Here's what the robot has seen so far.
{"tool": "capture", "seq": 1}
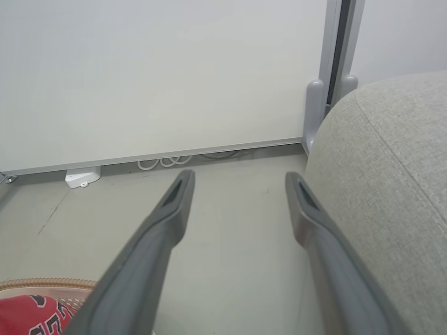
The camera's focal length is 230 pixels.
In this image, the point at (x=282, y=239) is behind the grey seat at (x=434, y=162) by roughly 34 centimeters.
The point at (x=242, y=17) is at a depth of 43 centimeters.
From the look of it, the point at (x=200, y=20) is 44 centimeters from the camera.
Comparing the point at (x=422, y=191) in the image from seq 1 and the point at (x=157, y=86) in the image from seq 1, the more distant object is the point at (x=157, y=86) in the image from seq 1.
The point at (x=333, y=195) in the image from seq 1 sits 24 centimeters from the camera.
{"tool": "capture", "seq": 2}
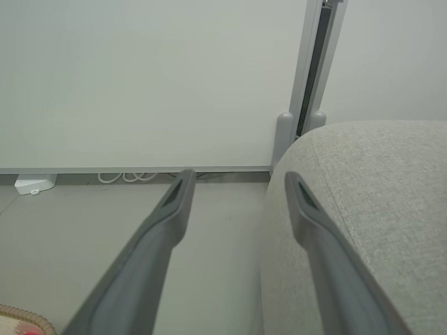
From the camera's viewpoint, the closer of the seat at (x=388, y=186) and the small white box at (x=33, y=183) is the seat.
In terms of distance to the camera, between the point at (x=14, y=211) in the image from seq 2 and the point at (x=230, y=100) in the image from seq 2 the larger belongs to the point at (x=14, y=211) in the image from seq 2.
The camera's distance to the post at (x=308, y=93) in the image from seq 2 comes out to 51 centimeters.
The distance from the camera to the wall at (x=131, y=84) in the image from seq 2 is 49 centimeters.
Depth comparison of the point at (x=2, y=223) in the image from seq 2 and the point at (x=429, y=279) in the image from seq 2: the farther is the point at (x=2, y=223) in the image from seq 2.
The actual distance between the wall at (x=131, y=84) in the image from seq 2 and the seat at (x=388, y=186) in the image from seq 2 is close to 50 centimeters.
